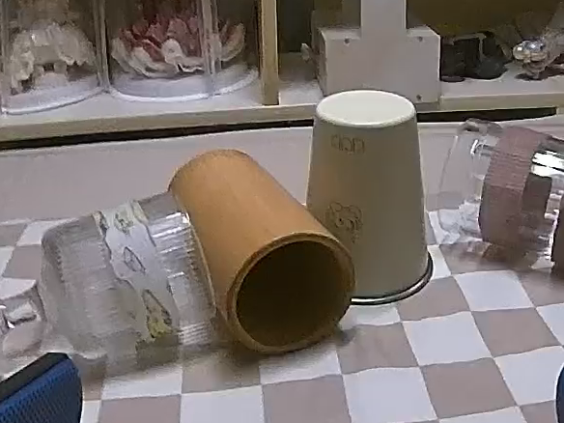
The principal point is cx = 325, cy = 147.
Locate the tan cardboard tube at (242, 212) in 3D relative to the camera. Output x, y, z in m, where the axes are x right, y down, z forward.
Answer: (-0.040, 0.010, 0.373)
